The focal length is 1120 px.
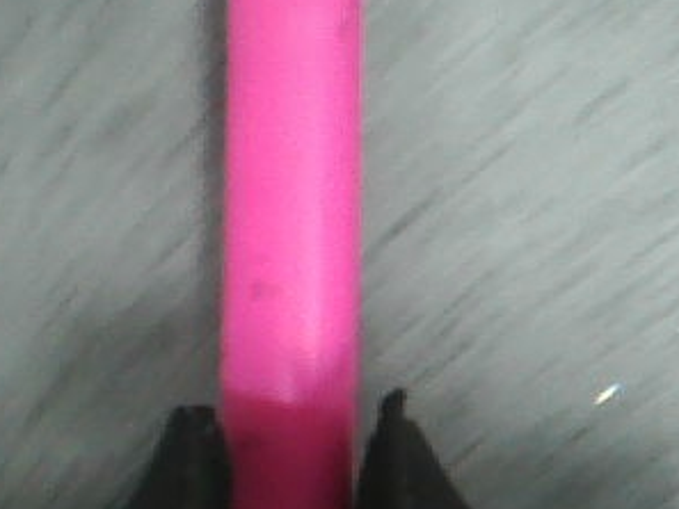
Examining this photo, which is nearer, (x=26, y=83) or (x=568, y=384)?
(x=26, y=83)

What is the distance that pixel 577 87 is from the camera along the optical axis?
158mm

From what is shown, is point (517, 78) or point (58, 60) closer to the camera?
point (58, 60)

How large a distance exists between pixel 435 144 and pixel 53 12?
0.052 m

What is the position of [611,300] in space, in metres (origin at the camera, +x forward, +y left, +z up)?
(0.158, -0.037, -0.006)

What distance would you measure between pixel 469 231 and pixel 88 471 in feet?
0.190

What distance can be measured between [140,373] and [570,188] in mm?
64

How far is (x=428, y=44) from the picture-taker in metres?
0.151

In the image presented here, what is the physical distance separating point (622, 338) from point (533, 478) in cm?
2.3

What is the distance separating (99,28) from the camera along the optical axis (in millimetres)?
136

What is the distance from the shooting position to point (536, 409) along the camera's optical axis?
15.3 centimetres

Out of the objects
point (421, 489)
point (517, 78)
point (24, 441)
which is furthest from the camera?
point (517, 78)

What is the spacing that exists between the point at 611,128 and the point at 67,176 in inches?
2.99

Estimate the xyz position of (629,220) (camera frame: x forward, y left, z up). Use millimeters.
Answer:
(160, -41, 5)

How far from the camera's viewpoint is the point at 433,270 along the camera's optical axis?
5.88 inches

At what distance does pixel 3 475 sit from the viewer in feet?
0.426

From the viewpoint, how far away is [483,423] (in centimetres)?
15.1

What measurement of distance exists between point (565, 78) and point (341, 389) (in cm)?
6.4

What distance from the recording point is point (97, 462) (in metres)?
0.134

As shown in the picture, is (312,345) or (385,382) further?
(385,382)

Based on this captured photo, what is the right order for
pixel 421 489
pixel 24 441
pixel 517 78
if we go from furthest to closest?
pixel 517 78, pixel 24 441, pixel 421 489

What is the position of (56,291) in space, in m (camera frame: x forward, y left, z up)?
(0.133, 0.034, -0.004)

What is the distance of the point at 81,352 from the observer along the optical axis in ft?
0.438
